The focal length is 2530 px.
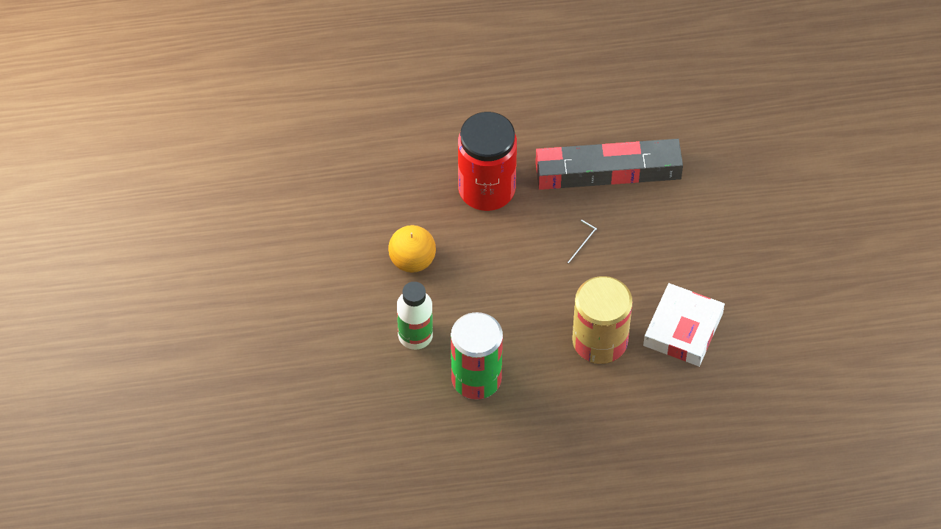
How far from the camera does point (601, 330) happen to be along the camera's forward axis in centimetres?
326.3

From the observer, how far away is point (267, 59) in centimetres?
359.9

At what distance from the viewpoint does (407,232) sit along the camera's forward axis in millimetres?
3380

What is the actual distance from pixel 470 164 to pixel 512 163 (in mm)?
58

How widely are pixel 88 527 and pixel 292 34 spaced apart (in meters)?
0.811

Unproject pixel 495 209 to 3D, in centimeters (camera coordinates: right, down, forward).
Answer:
(3.5, -7.6, 345.9)

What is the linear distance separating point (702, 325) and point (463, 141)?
1.311 ft

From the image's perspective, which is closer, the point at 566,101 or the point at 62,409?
the point at 62,409

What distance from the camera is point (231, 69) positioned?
358.9 cm

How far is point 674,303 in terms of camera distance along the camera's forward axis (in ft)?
11.015

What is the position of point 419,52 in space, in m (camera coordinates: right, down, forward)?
(-0.073, -0.302, 3.605)

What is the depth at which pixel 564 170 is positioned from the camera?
11.346 feet

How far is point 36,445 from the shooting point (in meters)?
3.278

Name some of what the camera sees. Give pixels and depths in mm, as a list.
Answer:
- bottle (414, 317): 3283 mm
- box (684, 325): 3341 mm

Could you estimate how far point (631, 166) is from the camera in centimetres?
346.2

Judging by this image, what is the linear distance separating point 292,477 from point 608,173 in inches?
24.23

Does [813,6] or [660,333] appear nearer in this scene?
[660,333]
